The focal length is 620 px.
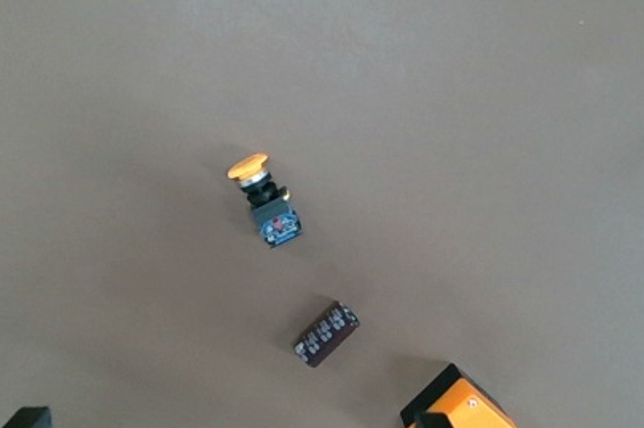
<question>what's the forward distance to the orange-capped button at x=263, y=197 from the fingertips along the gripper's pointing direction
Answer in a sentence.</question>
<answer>Ignoring sideways offset, the orange-capped button at x=263, y=197 is ahead of the fingertips along the approach axis by 0.388 m.</answer>
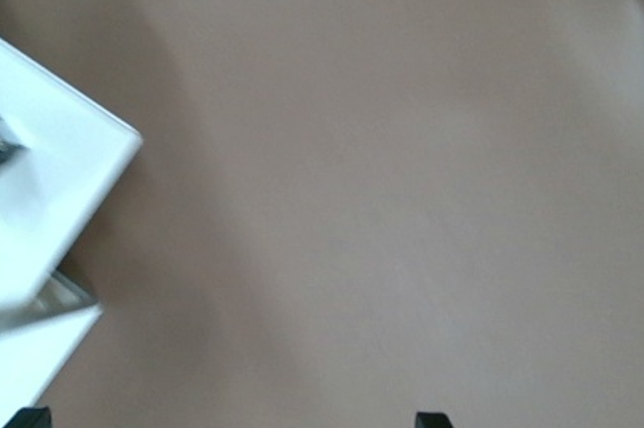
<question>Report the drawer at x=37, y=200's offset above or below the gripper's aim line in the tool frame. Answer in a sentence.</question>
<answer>In the wrist camera image, the vertical offset of the drawer at x=37, y=200 from the gripper's pointing line is 0.031 m up.</answer>
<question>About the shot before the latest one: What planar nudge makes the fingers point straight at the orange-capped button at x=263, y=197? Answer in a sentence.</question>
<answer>The lateral and vertical move bringing the gripper in line with the orange-capped button at x=263, y=197 is 0.000 m to the right and 0.019 m up.</answer>
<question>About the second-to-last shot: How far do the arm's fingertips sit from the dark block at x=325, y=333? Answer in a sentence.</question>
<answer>The Euclidean distance from the gripper fingertips to the dark block at x=325, y=333 is 0.420 m.</answer>
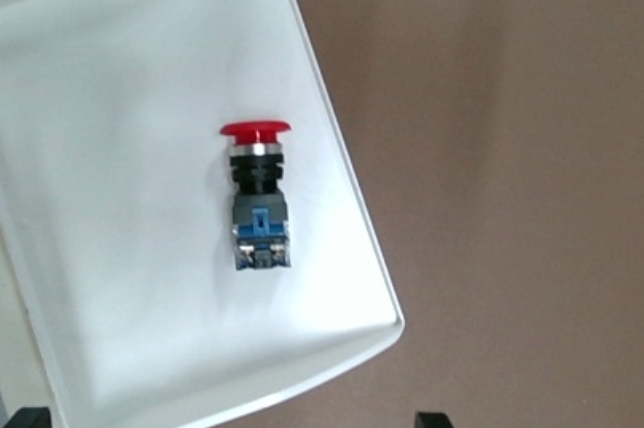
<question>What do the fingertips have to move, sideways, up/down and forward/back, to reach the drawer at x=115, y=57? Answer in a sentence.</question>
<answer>The fingertips will meet the drawer at x=115, y=57 after a gripper-frame move of 0.082 m to the left, 0.121 m up and 0.209 m forward.</answer>
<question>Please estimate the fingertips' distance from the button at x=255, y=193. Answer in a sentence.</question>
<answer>The button at x=255, y=193 is located 0.177 m from the end effector's fingertips.</answer>
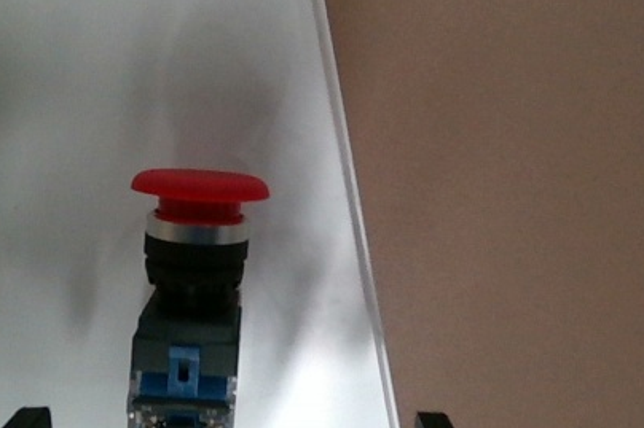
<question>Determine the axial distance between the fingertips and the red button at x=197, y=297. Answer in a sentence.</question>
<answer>Depth-wise, along the approach, the red button at x=197, y=297 lies in front of the fingers by 0.012 m.</answer>
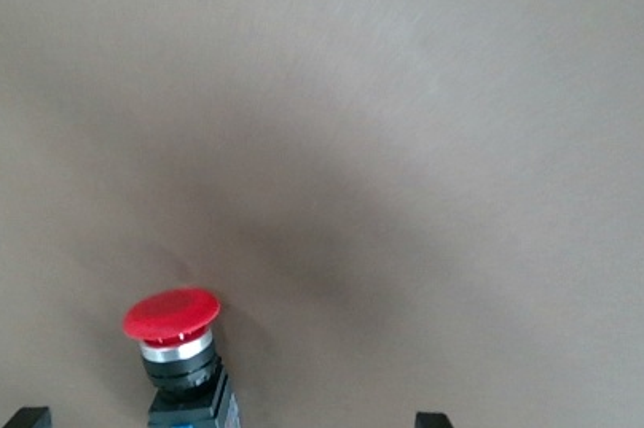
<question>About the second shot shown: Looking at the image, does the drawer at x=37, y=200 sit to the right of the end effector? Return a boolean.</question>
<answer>false</answer>
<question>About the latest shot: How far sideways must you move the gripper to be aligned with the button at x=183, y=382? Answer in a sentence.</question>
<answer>For the fingers to line up with the button at x=183, y=382, the hand should shift 0.025 m to the left.</answer>
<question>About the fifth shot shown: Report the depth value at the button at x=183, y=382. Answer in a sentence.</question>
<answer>The scene depth at the button at x=183, y=382 is 0.236 m.</answer>
